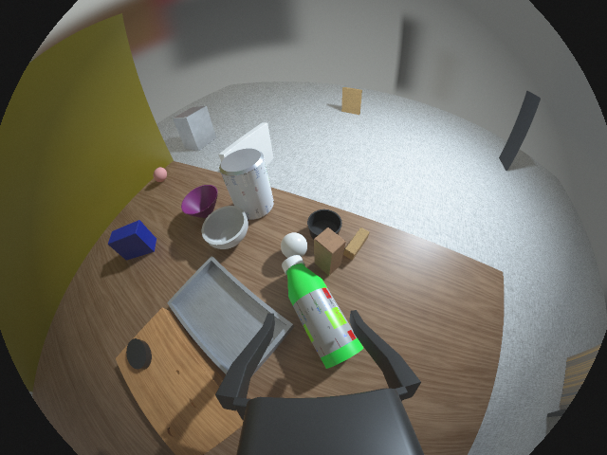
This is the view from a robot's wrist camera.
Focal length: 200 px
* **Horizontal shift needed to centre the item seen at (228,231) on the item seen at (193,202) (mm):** 95
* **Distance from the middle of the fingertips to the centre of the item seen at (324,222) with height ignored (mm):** 160
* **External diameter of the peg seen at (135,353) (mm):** 47
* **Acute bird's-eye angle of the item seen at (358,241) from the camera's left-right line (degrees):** 52
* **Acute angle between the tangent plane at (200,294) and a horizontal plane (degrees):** 0
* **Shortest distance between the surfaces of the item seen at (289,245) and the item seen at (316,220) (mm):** 15
